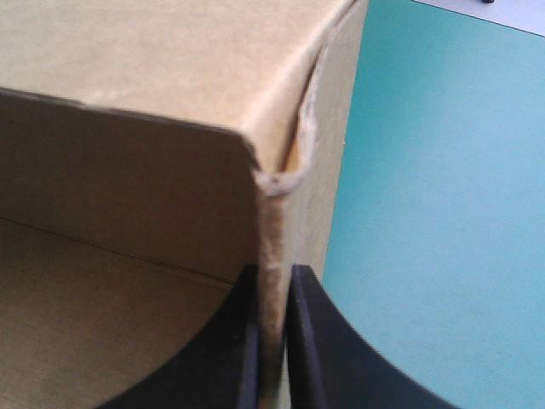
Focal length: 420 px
**Checking: how far is the point at (420, 99) from my camera right now?
(1) 19 cm (2) 35 cm**
2

**Give me the range from the camera to the point at (441, 107).
(1) 35 cm (2) 19 cm**
1

**is the point at (331, 236) closer than 20 cm to the camera
(1) Yes (2) No**
2

**Which one is farther, camera-wise: the point at (538, 236) or the point at (523, 15)?
(1) the point at (538, 236) (2) the point at (523, 15)**
2

**How much deeper does the point at (450, 325) sit in the image than the point at (318, 368)?
(1) 26 cm (2) 17 cm**
2

**How distant is the point at (441, 107) from the point at (420, 99) (centimeters)? No need to be exact.**
2 cm

